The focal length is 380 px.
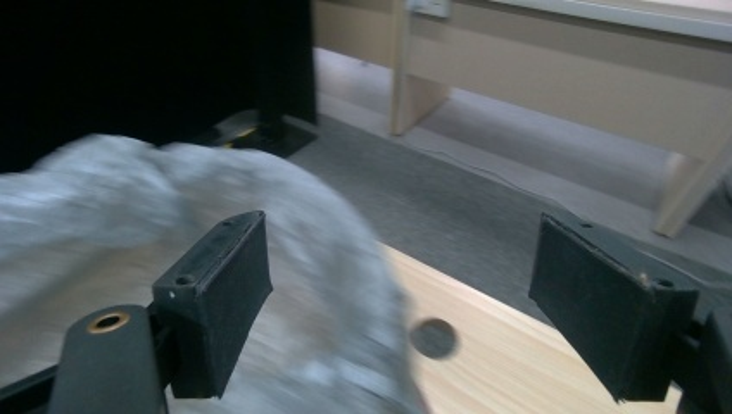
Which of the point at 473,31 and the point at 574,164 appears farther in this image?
the point at 574,164

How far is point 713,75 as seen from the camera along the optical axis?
1075 millimetres

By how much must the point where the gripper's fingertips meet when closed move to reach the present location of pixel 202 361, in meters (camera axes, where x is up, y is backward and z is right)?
(-0.022, 0.044, -0.039)

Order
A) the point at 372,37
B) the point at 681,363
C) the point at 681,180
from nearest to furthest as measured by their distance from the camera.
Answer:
the point at 681,363, the point at 681,180, the point at 372,37

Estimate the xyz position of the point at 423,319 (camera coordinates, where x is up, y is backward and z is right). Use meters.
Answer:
(-0.129, -0.428, 0.067)

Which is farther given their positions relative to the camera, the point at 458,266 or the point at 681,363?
the point at 458,266

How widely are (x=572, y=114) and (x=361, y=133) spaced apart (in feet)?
3.040

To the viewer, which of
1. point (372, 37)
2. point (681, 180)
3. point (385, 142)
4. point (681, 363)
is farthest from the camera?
point (385, 142)

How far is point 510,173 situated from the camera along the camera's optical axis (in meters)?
1.657

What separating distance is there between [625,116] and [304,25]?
1179 millimetres

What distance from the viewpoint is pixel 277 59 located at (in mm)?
1510

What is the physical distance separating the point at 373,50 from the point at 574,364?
1.582 metres

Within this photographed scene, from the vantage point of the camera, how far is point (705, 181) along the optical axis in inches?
48.30

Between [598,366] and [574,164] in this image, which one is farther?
[574,164]

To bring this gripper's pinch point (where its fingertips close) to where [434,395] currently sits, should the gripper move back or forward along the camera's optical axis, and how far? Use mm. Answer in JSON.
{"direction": "forward", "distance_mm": 254}

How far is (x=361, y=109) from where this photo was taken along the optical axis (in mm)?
2057

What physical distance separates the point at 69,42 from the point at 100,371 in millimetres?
1469

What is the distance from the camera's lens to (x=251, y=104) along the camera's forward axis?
1811 mm

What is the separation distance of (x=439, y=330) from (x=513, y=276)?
0.925 m

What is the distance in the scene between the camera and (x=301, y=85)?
5.189ft

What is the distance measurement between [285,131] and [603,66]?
1.306 m

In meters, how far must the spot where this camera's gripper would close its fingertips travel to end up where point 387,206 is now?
1.376

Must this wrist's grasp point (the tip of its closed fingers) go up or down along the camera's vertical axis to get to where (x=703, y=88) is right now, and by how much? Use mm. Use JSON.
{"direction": "up", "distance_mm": 357}

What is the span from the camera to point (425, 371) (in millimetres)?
383

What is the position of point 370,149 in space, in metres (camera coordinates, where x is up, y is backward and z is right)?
(0.272, -1.772, 0.023)

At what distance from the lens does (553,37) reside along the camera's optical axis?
1.262 meters

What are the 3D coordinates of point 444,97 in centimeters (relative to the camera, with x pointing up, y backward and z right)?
(61.7, -211.2, 44.5)
